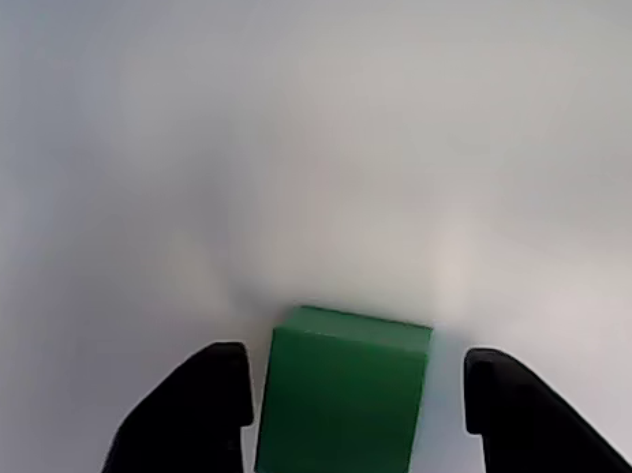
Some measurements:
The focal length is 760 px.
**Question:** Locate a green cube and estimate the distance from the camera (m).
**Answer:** (343, 404), 0.093 metres

